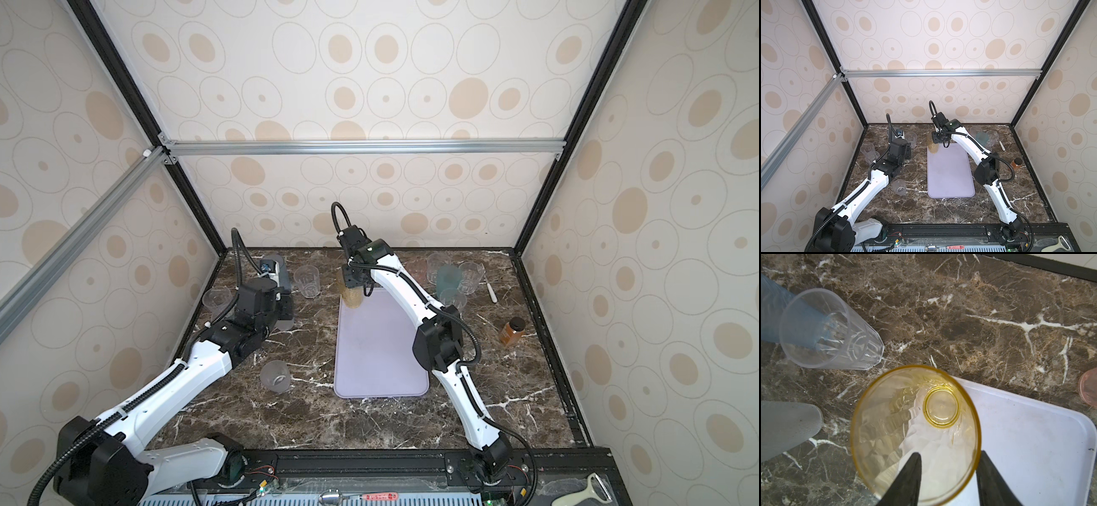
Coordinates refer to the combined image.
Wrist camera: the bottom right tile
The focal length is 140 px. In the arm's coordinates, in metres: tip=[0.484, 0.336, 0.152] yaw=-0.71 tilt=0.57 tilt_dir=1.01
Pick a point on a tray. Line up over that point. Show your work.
Tray: at (1031, 439)
Where the gripper would land: (955, 421)
Offset right in the image ≈ 0.114 m
Offset up in the image ≈ -0.024 m
Image right, in the arm's axes = (cos(yaw), sin(yaw)) = (cos(-0.71), sin(-0.71)) = (0.758, -0.652)
Image up, in the arm's axes = (-sin(yaw), cos(yaw)) = (0.652, 0.758)
Move = offset right × image right + offset up × image up = 0.114 × (0.758, -0.652) + (-0.024) × (0.652, 0.758) = (0.071, -0.093) m
Target = tip + move = (0.484, 0.336) + (0.071, -0.093) = (0.555, 0.243) m
Distance to move = √(0.071² + (-0.093)²) = 0.117 m
Lined up to begin with (within 0.02 m)? 0.117 ≥ 0.02, so no
